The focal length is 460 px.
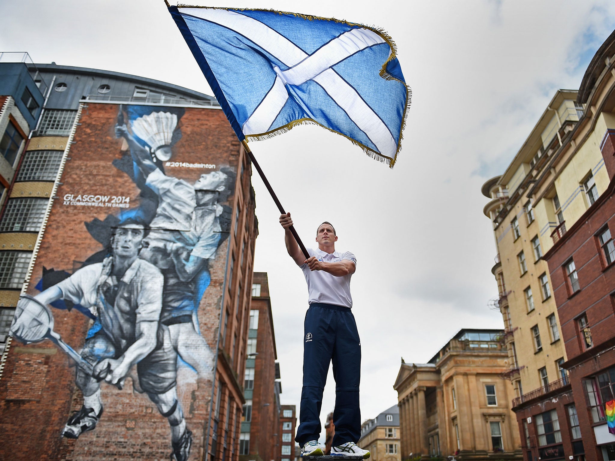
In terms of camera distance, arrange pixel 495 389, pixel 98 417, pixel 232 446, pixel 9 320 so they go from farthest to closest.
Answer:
1. pixel 495 389
2. pixel 232 446
3. pixel 9 320
4. pixel 98 417

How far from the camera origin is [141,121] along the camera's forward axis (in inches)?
1222

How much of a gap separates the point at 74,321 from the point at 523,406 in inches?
1138

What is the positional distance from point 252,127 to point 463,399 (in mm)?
56119

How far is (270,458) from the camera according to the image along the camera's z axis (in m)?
72.7

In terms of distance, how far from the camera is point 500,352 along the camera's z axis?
188 ft

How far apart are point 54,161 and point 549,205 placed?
1324 inches

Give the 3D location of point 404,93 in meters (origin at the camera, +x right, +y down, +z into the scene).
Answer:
(1.40, -1.98, 6.65)

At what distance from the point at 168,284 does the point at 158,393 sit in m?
5.81

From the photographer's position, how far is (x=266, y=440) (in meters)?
61.8

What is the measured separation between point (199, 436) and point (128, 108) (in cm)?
2162

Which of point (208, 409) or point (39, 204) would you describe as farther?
point (39, 204)

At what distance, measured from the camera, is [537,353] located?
1255 inches

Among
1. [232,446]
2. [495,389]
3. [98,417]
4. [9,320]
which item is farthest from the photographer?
[495,389]

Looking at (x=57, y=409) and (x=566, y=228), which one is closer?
(x=57, y=409)

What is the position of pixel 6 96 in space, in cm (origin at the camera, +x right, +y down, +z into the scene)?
(-2032, -906, 3105)

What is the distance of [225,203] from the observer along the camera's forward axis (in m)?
28.9

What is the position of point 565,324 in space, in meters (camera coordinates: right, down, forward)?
(13.51, 4.92, 24.14)

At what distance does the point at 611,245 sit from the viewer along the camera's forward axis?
20.1 meters

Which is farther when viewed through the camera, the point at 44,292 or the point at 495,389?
the point at 495,389

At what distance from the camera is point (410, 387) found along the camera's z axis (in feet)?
235

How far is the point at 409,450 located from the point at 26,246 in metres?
65.4

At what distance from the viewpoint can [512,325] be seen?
36.5 metres
